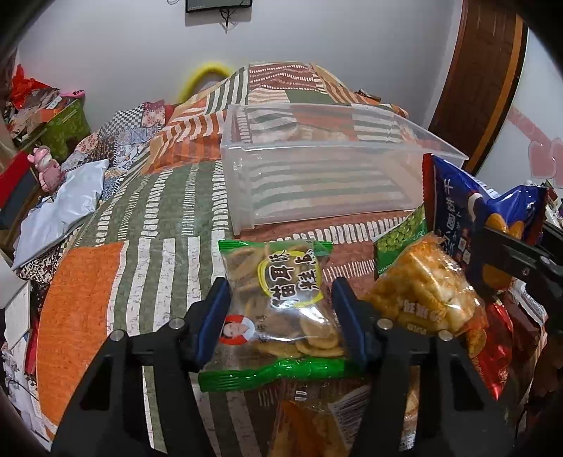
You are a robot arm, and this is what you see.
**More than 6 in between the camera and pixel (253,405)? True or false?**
False

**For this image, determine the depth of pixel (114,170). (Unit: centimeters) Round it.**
52

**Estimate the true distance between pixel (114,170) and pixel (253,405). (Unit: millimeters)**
737

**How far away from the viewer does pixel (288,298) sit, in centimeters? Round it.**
9

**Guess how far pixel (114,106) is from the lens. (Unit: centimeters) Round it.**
101

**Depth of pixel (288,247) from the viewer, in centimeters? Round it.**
12

